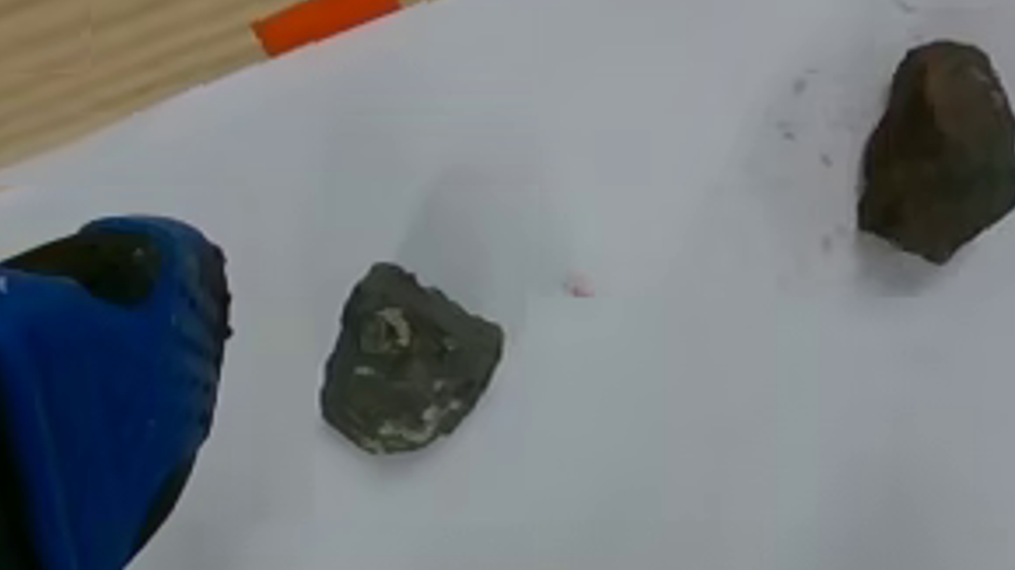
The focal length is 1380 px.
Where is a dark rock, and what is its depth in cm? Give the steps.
Position in the image: (939, 180)
Endpoints: (910, 248), (989, 62)
Apparent size = √((989 − 910)² + (248 − 62)²) = 202 px
True size ≈ 2.7 cm
Depth = focal length × true size ÷ apparent size = 1380 × 2.7 ÷ 202 = 18.4 cm
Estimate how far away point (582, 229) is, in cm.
19.6
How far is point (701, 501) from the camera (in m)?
0.201
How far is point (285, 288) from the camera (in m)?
0.195
